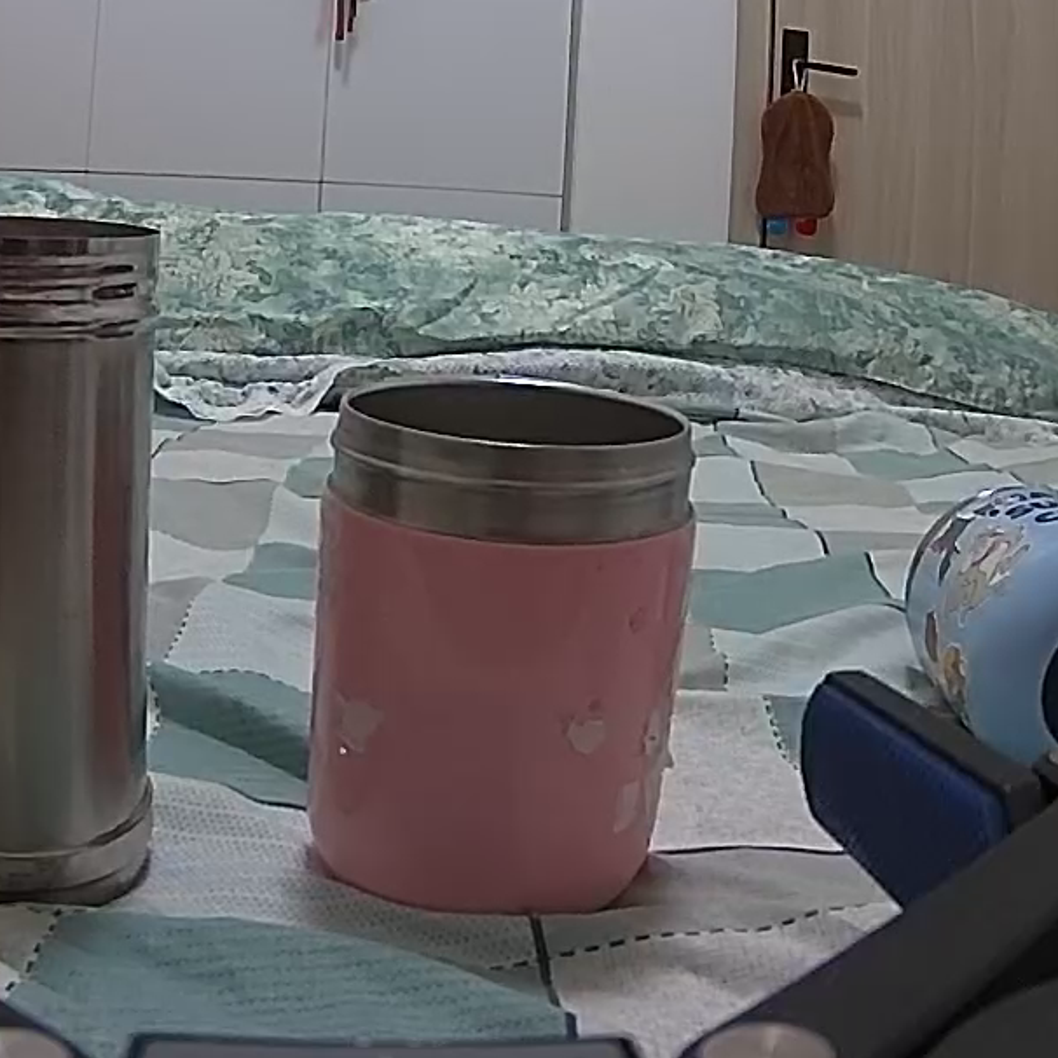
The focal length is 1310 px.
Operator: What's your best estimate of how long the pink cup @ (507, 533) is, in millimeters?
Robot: 117 millimeters
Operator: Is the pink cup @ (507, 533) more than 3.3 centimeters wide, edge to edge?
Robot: yes
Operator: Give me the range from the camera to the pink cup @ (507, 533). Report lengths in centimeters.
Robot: 25.4 centimeters
